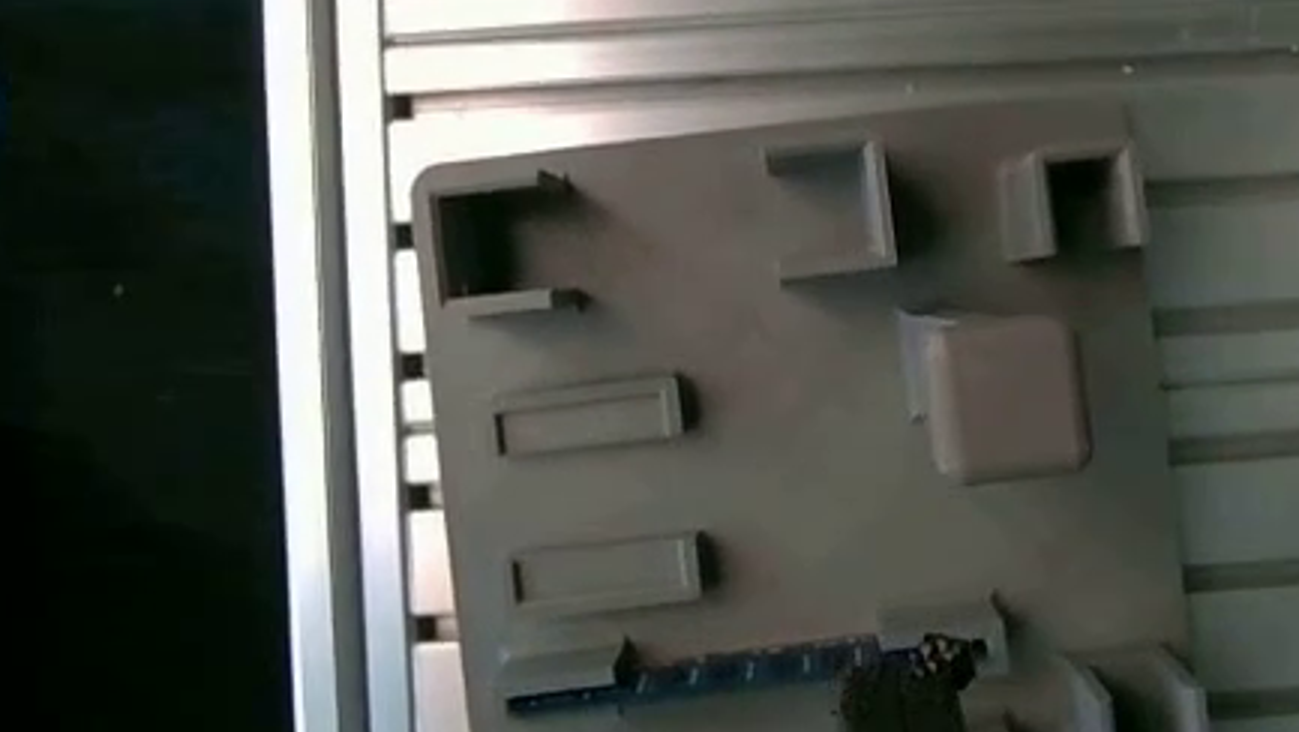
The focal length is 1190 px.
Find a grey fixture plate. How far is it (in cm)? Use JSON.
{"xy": [691, 472], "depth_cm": 35.5}
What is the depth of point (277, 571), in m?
1.150
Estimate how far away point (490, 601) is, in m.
0.352
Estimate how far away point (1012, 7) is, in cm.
36.8
